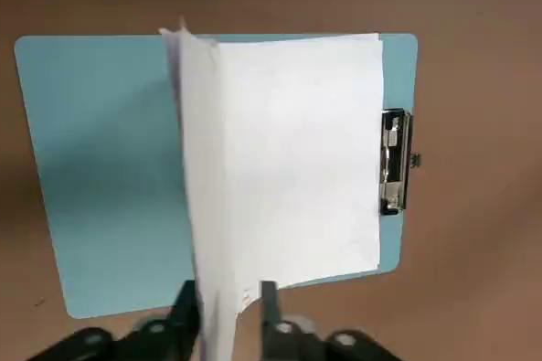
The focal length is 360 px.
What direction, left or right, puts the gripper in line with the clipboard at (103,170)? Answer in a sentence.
From the hand's current position, the clipboard at (103,170) is to the left.

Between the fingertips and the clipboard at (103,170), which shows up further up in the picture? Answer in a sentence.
The clipboard at (103,170) is further up in the picture.

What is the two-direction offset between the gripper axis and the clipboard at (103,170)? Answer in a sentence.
The alignment correction needed for the clipboard at (103,170) in the gripper's frame is 108 mm left and 47 mm up.

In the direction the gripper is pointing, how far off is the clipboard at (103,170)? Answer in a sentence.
To be level with the clipboard at (103,170), the gripper must still advance 122 mm.

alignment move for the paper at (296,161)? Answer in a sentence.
Relative to where the gripper currently aims, the paper at (296,161) lies 44 mm right and 52 mm up.

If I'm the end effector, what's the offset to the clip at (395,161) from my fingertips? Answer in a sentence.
In gripper coordinates, the offset from the fingertips to the clip at (395,161) is 136 mm right, 51 mm up and 175 mm forward.

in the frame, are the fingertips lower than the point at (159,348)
No.

